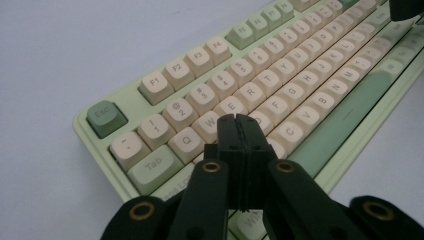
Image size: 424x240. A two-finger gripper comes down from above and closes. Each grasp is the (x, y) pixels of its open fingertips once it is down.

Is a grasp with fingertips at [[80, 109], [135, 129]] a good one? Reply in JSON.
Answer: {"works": false, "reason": "blocked"}

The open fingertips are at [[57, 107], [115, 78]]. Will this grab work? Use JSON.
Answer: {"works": false, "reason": "misses"}

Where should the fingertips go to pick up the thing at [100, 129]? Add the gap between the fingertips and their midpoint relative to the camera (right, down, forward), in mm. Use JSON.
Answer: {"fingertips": [[75, 137], [135, 102]], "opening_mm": 40, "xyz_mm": [-66, -1, 136]}

